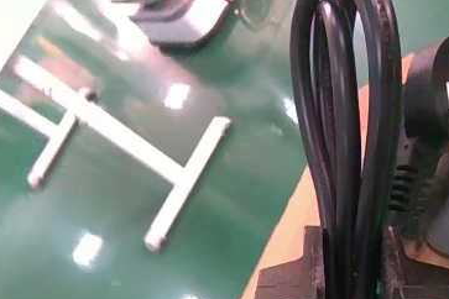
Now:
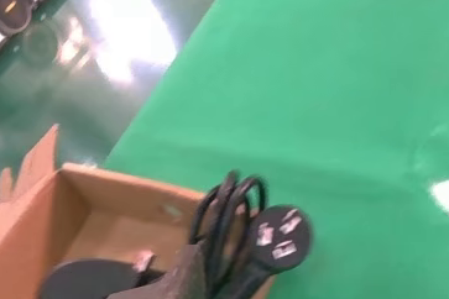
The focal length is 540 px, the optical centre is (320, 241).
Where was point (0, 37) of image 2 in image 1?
[224, 3]
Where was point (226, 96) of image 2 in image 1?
out of view
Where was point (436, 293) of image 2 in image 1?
out of view
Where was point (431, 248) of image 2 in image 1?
out of view
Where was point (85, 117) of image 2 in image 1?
hidden
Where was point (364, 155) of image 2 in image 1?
out of view
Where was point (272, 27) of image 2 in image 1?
out of view
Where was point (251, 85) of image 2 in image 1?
out of view
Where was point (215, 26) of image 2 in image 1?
out of view
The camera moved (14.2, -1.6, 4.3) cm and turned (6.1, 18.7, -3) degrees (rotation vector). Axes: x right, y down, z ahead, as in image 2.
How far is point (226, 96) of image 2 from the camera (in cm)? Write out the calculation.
Same point in image 1: out of view, so can't triangulate
Estimated depth ≈ 46.8 cm
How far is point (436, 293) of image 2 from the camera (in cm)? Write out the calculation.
Same point in image 1: out of view, so can't triangulate
Estimated depth ≈ 34.7 cm
